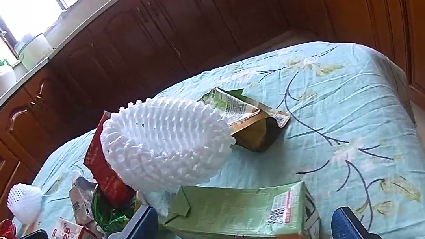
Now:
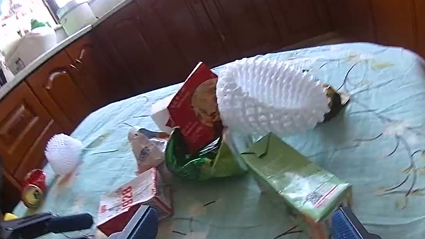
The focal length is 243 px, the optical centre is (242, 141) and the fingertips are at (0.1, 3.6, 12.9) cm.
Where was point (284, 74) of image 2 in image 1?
[173, 111]
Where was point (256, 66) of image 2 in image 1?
[142, 109]
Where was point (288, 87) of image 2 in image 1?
[179, 125]
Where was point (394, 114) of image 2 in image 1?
[344, 133]
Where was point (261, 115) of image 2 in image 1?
[148, 165]
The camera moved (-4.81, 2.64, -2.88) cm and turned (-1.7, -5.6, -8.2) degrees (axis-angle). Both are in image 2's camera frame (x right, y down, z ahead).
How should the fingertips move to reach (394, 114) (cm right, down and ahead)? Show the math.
In image 1: (344, 133)
Lens distortion: too large to triangulate
Estimated depth ≈ 19.9 cm
Right of the camera ≈ 14.5 cm
Down from the camera ≈ -2.6 cm
From the fingertips = (right, down, depth) − fingertips = (14.5, -2.6, 19.9) − (0.1, 3.6, 12.9) = (14.4, -6.2, 7.0) cm
Between the fingers? no
